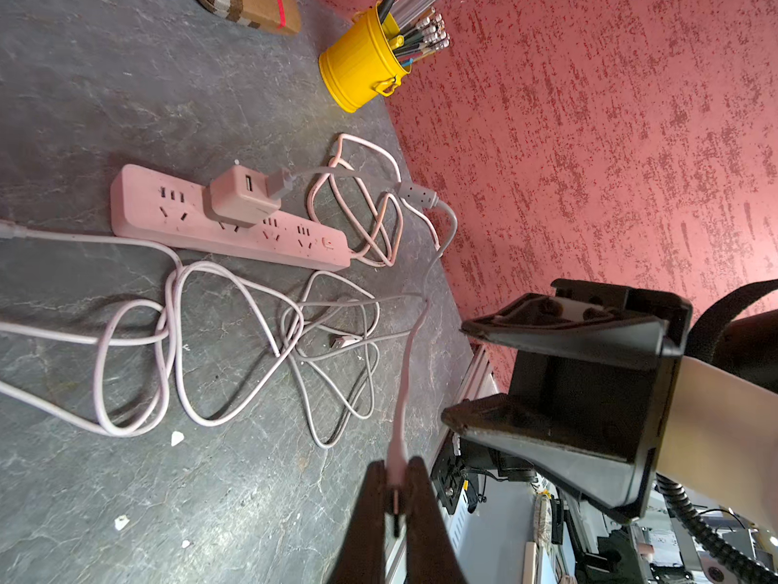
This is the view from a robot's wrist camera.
Q1. Distance, please: fingertips to the power strip.
A: 0.241 metres
B: 1.102 metres
C: 0.516 metres
A1. A

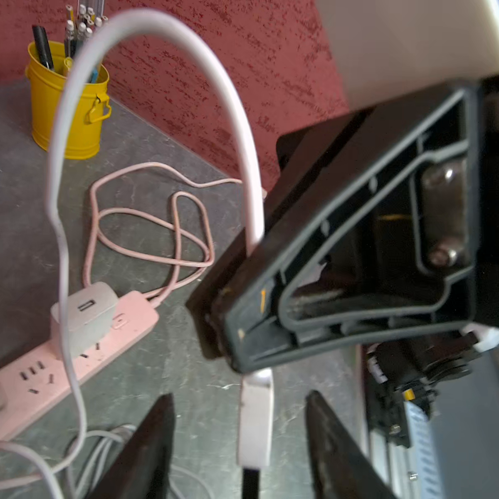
Q2. Distance, please: fingertips to the white adapter near x=91, y=304.
A: 0.102 metres
B: 0.180 metres
C: 0.318 metres
D: 0.057 metres
A2. B

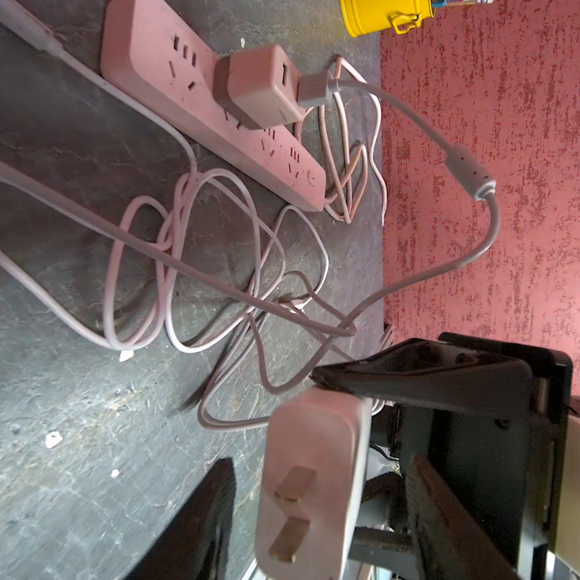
Q3. Distance, please: fingertips to the power strip near x=158, y=61.
A: 0.193 metres
B: 0.315 metres
C: 0.514 metres
A3. A

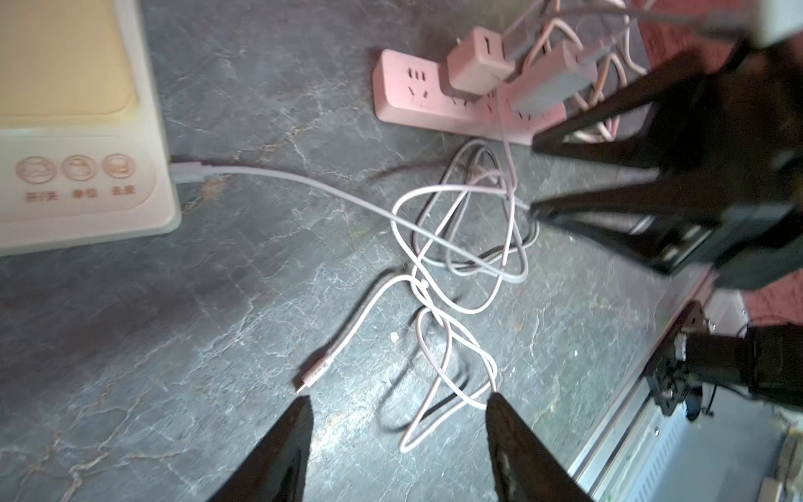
Q4. Distance, please: fingertips to the pink power strip.
A: 0.206 metres
B: 0.095 metres
C: 0.020 metres
D: 0.044 metres
A4. A

